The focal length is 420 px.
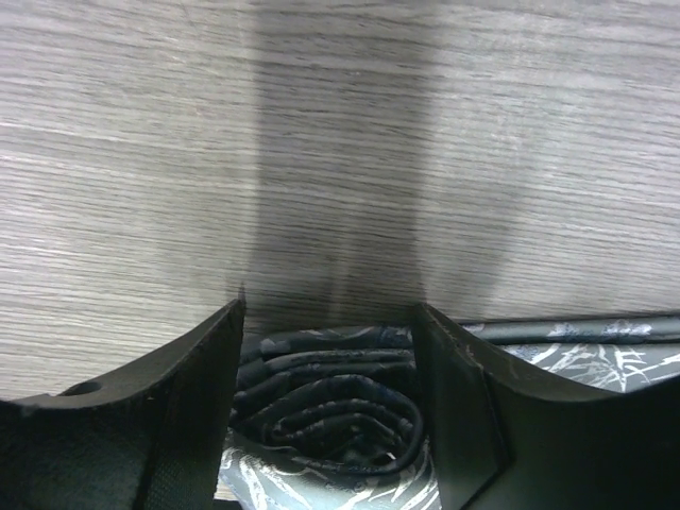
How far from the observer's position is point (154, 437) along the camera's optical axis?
72mm

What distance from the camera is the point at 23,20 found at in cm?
9.5

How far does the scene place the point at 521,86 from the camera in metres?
0.102

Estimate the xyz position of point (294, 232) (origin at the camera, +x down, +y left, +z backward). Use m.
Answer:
(-0.008, 0.014, -0.131)

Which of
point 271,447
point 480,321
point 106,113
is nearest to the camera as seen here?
point 106,113

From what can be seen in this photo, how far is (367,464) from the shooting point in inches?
5.13

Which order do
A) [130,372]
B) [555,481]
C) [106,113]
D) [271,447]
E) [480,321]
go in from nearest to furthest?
[555,481] → [130,372] → [106,113] → [271,447] → [480,321]

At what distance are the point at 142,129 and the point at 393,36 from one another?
0.225ft

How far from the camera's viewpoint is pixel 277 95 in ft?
0.342

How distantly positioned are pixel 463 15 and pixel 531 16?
15mm

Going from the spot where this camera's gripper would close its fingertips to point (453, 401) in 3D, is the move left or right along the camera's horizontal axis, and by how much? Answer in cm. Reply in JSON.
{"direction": "right", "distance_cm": 3.0}

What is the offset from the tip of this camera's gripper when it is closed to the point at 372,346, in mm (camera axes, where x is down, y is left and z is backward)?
(15, -15, -4)

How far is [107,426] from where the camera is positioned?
57 mm

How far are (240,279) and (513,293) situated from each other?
9.5cm

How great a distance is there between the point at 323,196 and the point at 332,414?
73 mm

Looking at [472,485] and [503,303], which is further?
[503,303]

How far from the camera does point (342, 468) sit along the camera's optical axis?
0.399 ft

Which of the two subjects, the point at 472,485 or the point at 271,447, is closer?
the point at 472,485

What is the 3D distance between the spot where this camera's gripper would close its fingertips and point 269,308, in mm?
23

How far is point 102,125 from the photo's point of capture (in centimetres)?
11.0

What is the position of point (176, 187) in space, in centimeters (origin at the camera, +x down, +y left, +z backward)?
(-2.0, 4.8, -12.1)

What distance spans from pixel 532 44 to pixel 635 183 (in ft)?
0.175

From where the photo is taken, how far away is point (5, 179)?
0.395 ft

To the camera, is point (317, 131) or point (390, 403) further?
point (390, 403)

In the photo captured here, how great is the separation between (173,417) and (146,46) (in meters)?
0.084

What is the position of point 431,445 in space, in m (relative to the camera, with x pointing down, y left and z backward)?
(0.055, -0.026, -0.121)

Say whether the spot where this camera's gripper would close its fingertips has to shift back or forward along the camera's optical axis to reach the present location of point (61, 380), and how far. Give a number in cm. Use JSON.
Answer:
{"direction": "forward", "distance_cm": 3.4}
